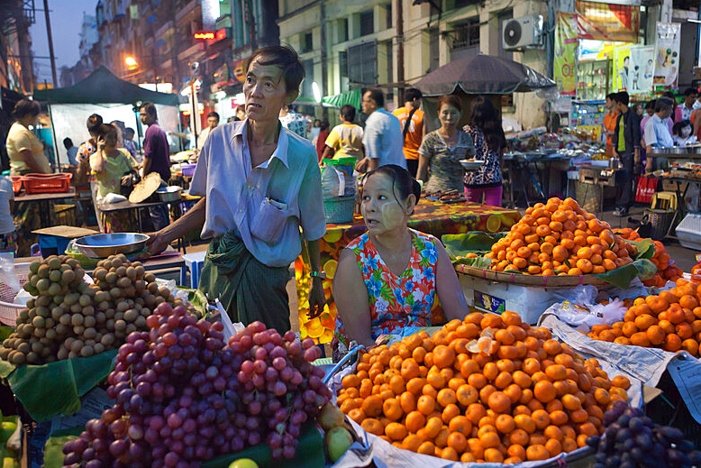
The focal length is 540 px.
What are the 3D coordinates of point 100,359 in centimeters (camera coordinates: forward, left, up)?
(177, 82, -41)

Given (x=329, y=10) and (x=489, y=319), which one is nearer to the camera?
(x=489, y=319)

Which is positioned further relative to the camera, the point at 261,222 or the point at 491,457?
the point at 261,222

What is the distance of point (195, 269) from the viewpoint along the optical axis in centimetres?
460

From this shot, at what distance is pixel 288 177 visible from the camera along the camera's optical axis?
2.74 m

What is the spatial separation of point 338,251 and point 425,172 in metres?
2.36

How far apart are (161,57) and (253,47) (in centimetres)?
3031

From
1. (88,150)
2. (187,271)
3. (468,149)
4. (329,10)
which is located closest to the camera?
(187,271)

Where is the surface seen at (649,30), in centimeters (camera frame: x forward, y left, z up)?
(1604, -868, 593)

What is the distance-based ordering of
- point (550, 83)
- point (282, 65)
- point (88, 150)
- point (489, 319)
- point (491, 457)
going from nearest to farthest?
1. point (491, 457)
2. point (489, 319)
3. point (282, 65)
4. point (88, 150)
5. point (550, 83)

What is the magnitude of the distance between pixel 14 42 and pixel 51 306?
64065 mm

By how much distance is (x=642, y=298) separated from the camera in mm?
2760

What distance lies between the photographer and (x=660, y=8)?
1560 centimetres

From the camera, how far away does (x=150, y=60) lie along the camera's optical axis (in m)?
62.7

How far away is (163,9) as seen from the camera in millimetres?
53104

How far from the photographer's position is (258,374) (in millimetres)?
1510

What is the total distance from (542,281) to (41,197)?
6808 millimetres

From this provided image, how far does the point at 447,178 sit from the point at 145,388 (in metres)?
5.00

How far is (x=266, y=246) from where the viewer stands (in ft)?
8.94

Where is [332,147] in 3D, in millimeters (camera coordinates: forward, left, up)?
(8498, 293, 1358)

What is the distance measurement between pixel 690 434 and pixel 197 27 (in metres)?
44.5

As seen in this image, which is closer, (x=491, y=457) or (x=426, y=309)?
(x=491, y=457)

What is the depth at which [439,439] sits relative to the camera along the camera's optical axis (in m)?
1.71
